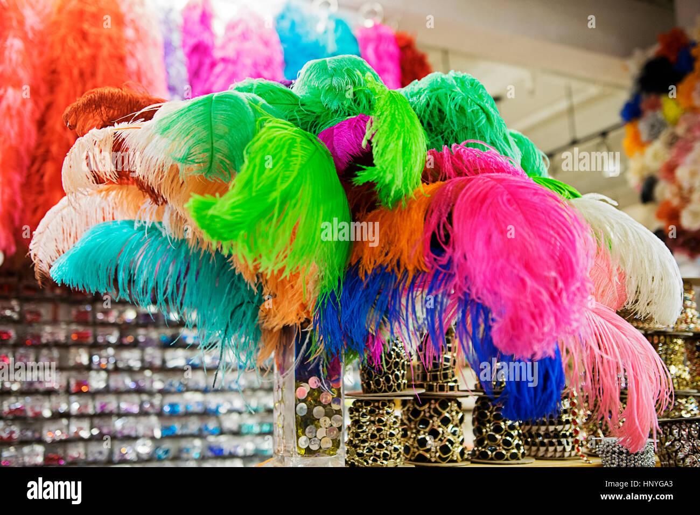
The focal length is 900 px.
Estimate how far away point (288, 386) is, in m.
1.427
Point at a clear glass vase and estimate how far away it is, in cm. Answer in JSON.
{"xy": [308, 408], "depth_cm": 141.2}
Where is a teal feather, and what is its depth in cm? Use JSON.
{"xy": [167, 283], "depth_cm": 138.6}
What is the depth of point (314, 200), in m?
1.172
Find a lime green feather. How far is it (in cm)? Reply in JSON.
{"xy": [281, 206], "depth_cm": 114.4}
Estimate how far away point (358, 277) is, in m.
1.279
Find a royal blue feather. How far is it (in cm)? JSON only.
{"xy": [513, 388], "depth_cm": 129.2}
